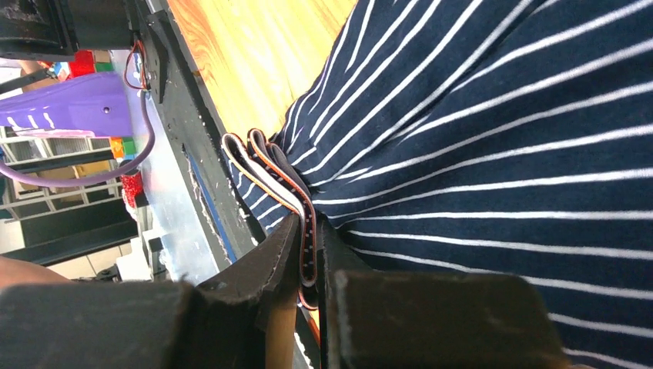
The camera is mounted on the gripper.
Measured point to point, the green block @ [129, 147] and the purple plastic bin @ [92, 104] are 4.6 in apart.
